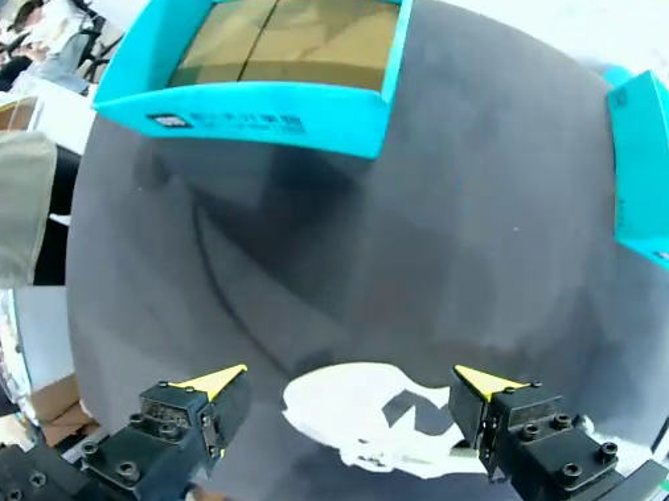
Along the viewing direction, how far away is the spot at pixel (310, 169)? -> 33.2 cm
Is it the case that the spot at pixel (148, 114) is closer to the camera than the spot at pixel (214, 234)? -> yes
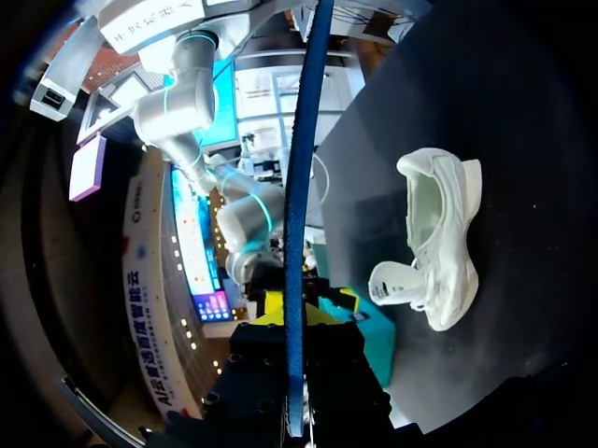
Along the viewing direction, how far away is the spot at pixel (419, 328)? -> 35.0 cm
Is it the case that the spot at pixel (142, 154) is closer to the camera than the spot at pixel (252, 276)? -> no
